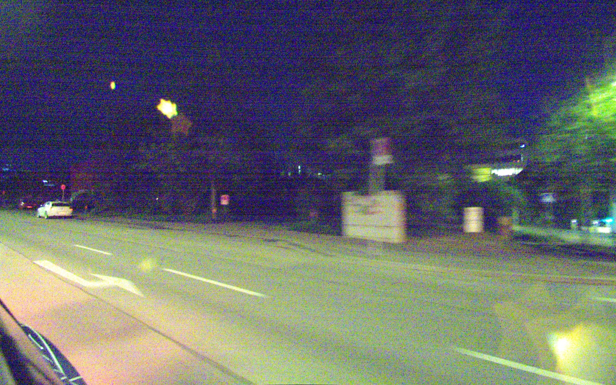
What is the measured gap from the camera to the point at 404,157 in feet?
35.7

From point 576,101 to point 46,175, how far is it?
314 feet

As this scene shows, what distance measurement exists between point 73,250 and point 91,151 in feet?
60.2

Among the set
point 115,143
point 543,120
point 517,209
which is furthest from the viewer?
point 115,143

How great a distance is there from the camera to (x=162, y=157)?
66.6ft

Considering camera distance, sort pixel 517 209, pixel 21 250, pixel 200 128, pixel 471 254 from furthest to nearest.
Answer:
pixel 517 209 > pixel 200 128 > pixel 21 250 > pixel 471 254

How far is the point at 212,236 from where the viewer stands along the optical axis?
13.7m

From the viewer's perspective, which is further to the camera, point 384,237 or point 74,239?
point 74,239

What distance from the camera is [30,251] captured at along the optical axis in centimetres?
943

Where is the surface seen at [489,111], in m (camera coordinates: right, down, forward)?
(6.55, -2.74, 11.27)

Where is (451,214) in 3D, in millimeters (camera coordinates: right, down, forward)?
(5152, 786, 11089)

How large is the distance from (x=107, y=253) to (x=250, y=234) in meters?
5.84

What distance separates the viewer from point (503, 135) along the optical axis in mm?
9140

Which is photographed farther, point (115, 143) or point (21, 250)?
point (115, 143)

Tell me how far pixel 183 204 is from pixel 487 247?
708 inches

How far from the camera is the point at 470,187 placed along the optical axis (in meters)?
13.4

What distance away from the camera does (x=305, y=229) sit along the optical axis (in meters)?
13.6

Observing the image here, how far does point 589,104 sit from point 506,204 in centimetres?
666

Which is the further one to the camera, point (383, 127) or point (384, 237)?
point (384, 237)

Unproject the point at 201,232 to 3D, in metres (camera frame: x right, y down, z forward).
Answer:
(-4.92, 1.91, 15.46)

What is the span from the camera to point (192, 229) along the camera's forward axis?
16.5 meters

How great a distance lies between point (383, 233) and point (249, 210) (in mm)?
18474

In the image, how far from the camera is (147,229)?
17.2 metres
